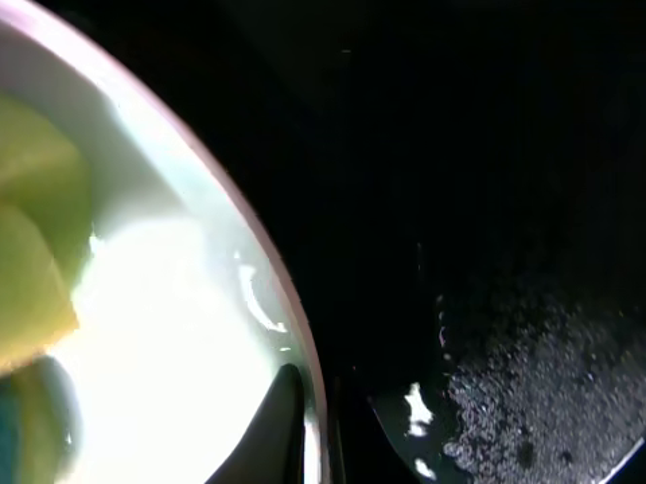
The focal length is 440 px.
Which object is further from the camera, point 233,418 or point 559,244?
point 233,418

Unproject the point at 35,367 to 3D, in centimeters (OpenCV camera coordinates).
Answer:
(-7.6, 3.3, 11.2)

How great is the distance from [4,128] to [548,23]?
101 mm

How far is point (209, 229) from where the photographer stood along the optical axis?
0.095 m

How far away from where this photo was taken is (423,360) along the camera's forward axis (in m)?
0.096

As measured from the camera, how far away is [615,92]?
0.242ft

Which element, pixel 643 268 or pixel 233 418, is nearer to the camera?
pixel 643 268

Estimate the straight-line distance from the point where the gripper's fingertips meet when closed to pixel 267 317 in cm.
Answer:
2.0

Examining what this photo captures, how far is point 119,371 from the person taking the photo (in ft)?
0.362

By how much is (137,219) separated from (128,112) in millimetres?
23

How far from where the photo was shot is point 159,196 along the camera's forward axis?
94mm

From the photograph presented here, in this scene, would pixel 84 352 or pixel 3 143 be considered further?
pixel 84 352

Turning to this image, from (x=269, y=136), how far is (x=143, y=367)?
6.7 centimetres

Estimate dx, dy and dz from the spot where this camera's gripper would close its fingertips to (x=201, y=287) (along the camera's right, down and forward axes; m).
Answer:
(-0.024, -0.024, 0.004)

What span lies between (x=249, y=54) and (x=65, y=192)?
0.159 feet

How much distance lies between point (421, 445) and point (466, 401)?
1.6cm

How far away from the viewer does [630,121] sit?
0.245ft

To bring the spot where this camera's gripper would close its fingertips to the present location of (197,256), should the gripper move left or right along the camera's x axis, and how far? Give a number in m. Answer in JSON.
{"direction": "left", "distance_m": 0.025}

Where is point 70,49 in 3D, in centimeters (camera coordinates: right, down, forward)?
(-5.1, -3.9, 8.6)

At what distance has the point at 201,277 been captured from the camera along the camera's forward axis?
3.87 inches

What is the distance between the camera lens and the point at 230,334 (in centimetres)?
10.1

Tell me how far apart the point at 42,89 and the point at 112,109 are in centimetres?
1.6

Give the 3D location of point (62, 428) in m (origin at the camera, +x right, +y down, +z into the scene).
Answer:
(-0.073, 0.052, 0.119)

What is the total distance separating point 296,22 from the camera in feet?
0.259
